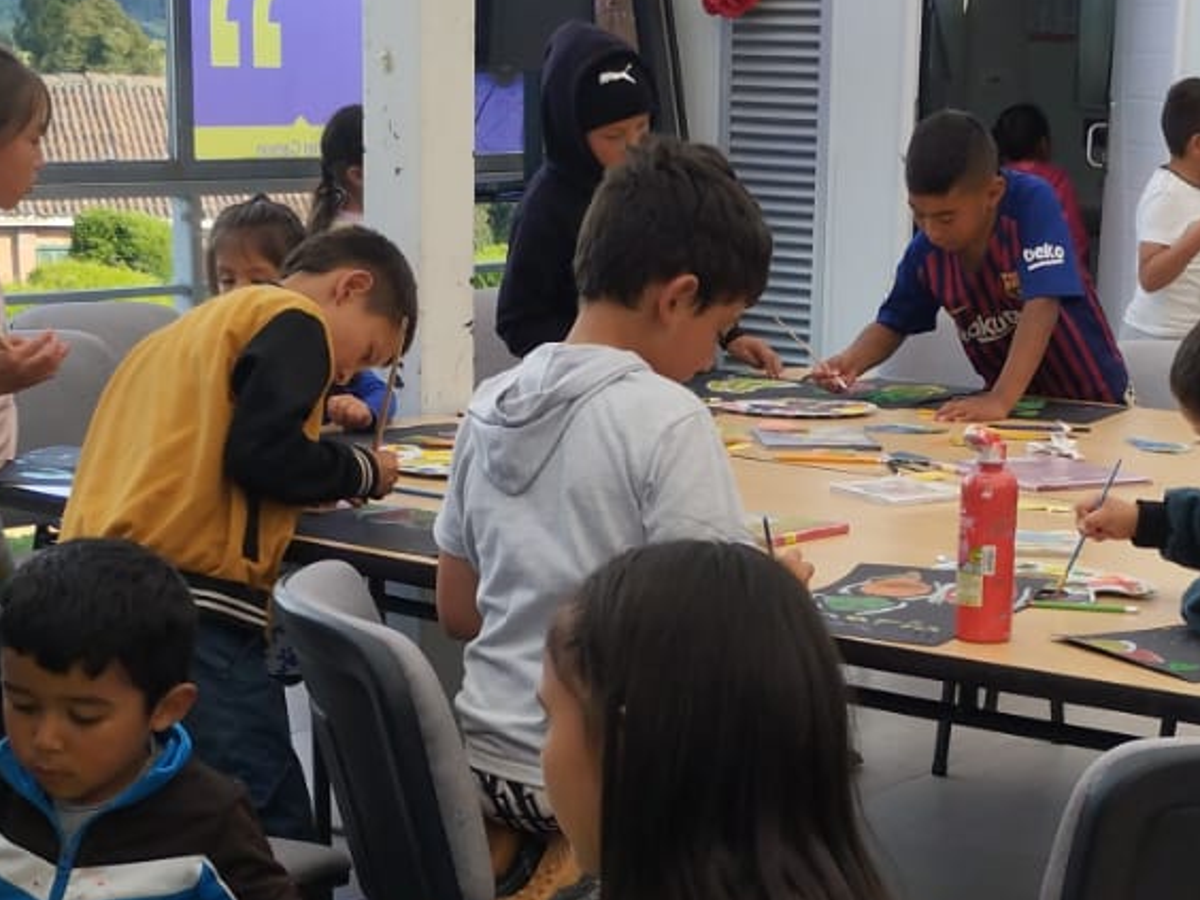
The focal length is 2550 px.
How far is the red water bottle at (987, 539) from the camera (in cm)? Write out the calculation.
Opposite edges: (991, 434), (982, 646)
Physical size ≈ 26.3 cm
Size in the image = √((991 - 982)² + (646 - 434)²) = 212 px
Distance = focal length · physical size / size in the image = 2550 · 26.3 / 212 = 316.3 cm
